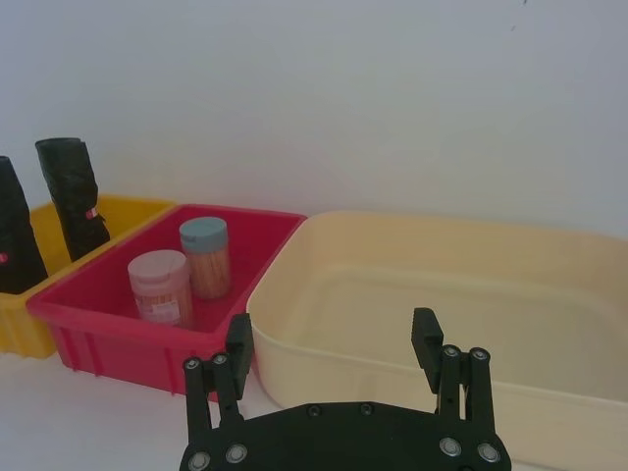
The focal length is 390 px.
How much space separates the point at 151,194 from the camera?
0.594 metres

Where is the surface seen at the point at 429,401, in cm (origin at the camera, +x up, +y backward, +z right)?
(-10.4, -24.0, 7.2)

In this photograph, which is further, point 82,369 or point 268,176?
point 268,176

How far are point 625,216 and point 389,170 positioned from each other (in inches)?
11.05

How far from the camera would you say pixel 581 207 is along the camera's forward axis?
45.7cm

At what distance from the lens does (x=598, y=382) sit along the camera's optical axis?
327 millimetres

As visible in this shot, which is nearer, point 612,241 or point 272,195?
point 612,241

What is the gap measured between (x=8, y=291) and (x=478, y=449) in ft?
1.421

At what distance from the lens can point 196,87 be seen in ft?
1.668

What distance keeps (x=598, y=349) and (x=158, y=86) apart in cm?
59.2

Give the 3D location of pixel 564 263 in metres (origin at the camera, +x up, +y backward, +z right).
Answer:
(-0.032, -0.434, 0.283)

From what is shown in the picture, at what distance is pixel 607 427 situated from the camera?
21.8 cm

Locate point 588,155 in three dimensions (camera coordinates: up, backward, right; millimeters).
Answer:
(90, -433, 310)

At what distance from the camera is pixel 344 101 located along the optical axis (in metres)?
0.471

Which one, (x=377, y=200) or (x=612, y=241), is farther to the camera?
(x=377, y=200)

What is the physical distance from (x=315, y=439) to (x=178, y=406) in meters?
0.244

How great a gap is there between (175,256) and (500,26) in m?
0.405

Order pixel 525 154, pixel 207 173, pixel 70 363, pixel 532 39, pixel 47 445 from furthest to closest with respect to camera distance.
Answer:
pixel 207 173 → pixel 525 154 → pixel 532 39 → pixel 70 363 → pixel 47 445

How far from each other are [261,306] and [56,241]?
0.365 meters

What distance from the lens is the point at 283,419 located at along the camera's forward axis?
0.110 m

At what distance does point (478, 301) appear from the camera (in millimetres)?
432

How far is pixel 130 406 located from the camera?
0.305 meters

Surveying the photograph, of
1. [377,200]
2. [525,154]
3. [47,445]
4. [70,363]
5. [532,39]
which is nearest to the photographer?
[47,445]
